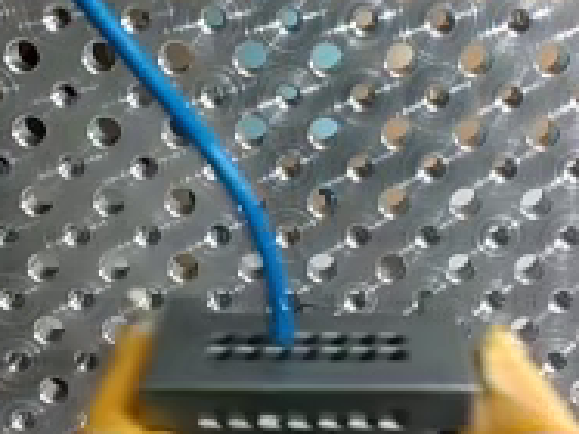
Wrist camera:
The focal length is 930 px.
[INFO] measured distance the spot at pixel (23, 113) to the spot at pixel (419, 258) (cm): 11.8
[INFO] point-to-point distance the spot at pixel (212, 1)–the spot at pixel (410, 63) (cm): 5.5
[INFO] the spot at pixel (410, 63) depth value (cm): 25.1
